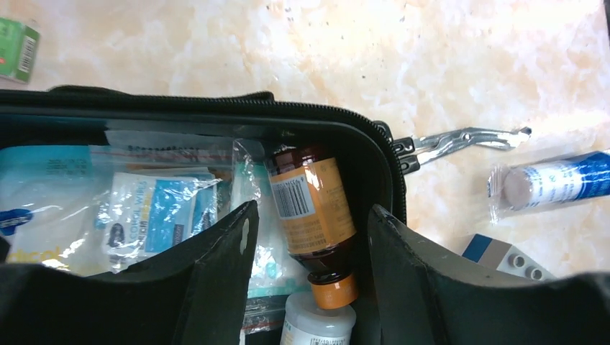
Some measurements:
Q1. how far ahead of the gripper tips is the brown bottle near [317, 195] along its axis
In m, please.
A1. Approx. 0.022m.

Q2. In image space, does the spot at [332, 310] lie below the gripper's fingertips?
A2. Yes.

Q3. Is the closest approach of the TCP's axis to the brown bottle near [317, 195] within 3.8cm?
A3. Yes.

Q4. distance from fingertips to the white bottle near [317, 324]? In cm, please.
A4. The fingertips are 7.7cm from the white bottle near [317, 324].

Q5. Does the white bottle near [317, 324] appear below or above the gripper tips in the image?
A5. In the image, the white bottle near [317, 324] is below the gripper tips.

